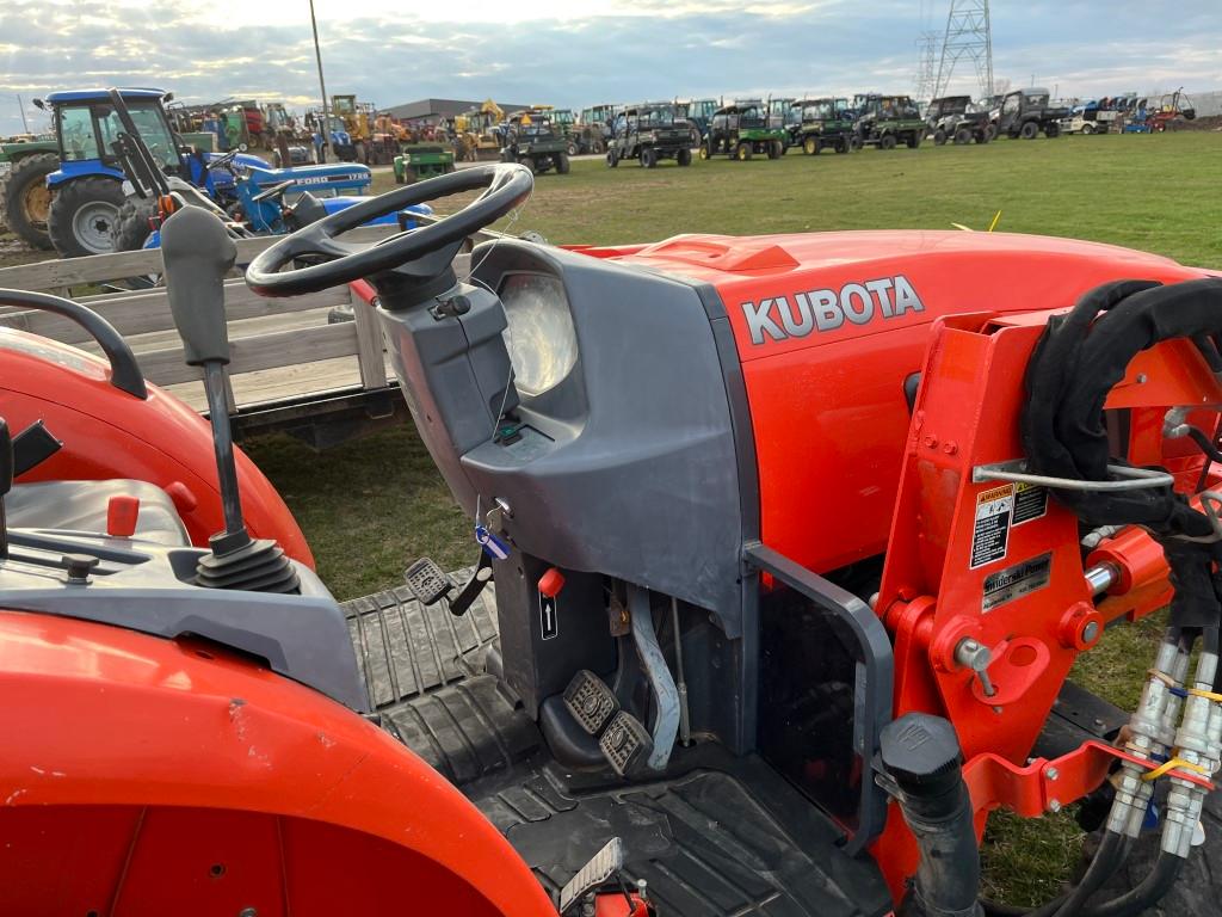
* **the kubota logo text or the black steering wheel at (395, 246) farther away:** The kubota logo text
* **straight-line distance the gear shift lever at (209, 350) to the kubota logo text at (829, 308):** 0.93 metres
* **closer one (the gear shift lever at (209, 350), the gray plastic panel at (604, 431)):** The gear shift lever
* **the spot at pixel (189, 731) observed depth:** 1.28 metres
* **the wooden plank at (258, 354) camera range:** 4.08 metres
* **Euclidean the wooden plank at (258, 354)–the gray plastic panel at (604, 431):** 2.47 metres
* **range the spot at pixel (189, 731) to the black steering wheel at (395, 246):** 0.69 metres
